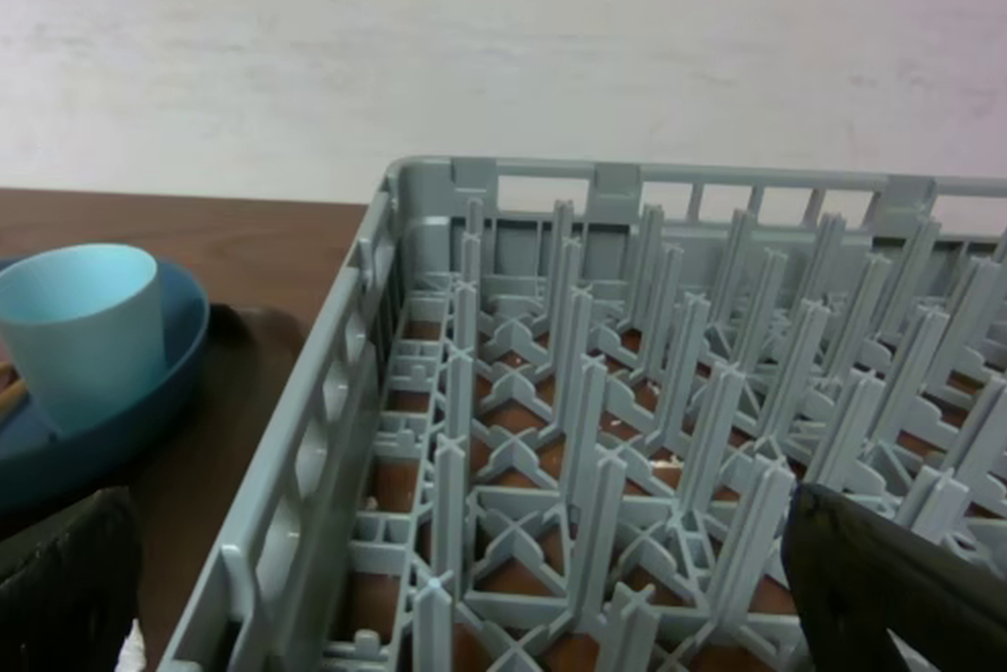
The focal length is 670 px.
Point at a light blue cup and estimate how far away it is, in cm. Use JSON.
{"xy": [41, 295], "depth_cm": 32.5}
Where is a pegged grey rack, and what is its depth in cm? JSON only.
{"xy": [587, 372], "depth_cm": 26.5}
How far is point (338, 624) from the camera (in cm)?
25.2
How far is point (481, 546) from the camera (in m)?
0.279
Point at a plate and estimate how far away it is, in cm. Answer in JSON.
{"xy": [15, 466], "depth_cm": 27.5}
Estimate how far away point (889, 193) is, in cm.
42.3
